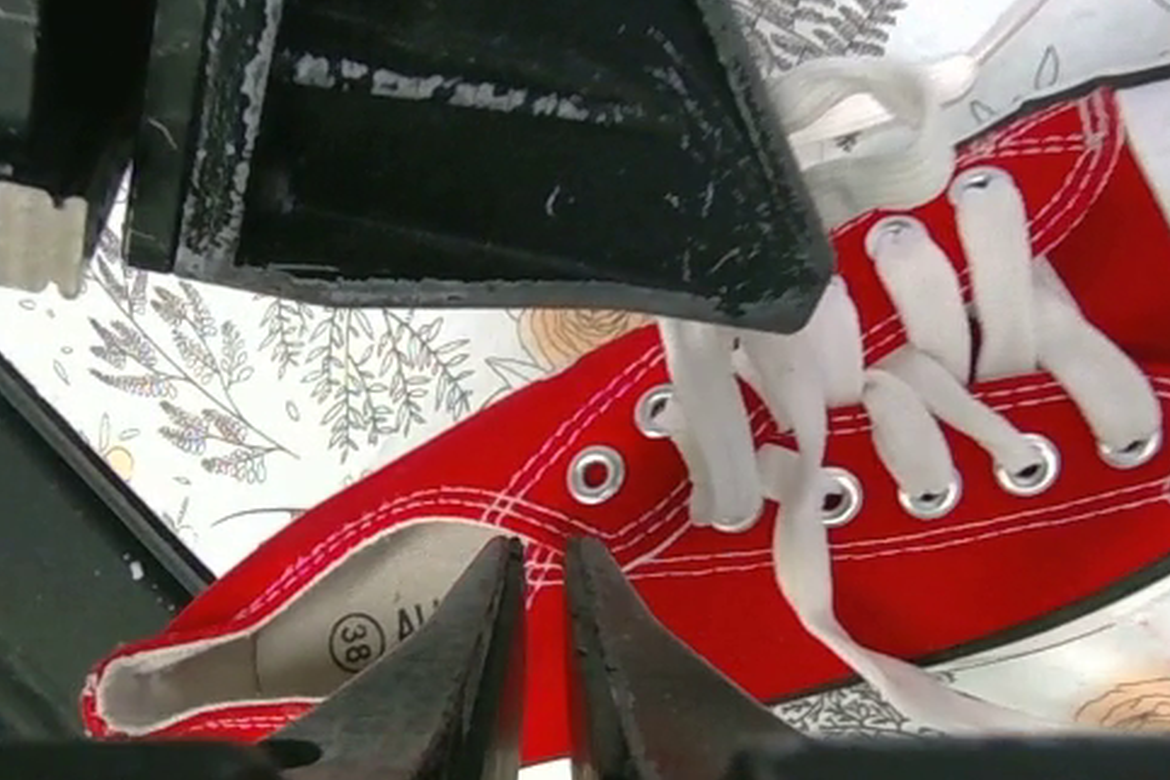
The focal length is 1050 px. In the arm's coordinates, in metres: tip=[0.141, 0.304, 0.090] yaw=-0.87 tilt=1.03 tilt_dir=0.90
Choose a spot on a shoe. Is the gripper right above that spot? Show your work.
Shoe: at (1161, 301)
Spot straight below the gripper: (584, 562)
Gap right in the image ≈ 0.089 m
Gap up in the image ≈ 0.040 m
Image right, in the arm's axes = (cos(yaw), sin(yaw)) = (cos(-0.87), sin(-0.87)) = (0.645, -0.764)
Image up, in the arm's axes = (-sin(yaw), cos(yaw)) = (0.764, 0.645)
Move = gap right * image right + gap up * image up = 0.089 * (0.645, -0.764) + 0.040 * (0.764, 0.645) = (0.088, -0.042) m
New position = tip + move = (0.141, 0.304) + (0.088, -0.042) = (0.229, 0.262) m
Length of the move = sqrt(0.088^2 + (-0.042)^2) = 0.098 m
Lined up (within 0.02 m)? 0.098 >= 0.02, so no
